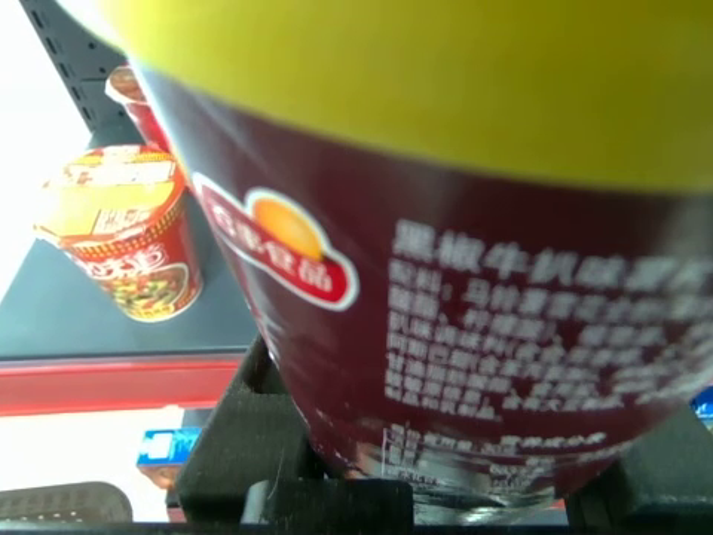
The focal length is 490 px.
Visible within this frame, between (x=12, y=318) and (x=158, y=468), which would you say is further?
(x=158, y=468)

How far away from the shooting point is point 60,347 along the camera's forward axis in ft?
1.172

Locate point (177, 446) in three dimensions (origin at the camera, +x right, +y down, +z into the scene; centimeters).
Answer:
(-22.0, 22.1, 62.6)

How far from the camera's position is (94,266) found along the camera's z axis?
30.7cm

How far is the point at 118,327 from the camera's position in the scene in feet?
1.201

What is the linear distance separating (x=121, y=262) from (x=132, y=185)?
49 mm

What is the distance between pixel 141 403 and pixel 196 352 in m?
0.057

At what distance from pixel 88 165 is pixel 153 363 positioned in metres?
0.137

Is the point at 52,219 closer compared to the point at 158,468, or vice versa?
the point at 52,219

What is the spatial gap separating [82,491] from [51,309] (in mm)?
130

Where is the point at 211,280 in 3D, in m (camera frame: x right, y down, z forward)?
(-0.112, 0.010, 0.394)

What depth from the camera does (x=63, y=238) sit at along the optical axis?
0.293m

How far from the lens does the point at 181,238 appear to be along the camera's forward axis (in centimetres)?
33.1

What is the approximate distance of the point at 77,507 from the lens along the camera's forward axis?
35.0cm

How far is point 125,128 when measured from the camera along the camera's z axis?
1.716ft

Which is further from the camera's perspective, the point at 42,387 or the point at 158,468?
the point at 158,468

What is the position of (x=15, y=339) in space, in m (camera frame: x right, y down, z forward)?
(-0.236, 0.050, 0.362)

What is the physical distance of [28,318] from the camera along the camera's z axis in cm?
37.2

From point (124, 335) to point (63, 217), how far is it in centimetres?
10.0

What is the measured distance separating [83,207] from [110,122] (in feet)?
0.870

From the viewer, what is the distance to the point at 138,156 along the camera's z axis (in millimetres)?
336
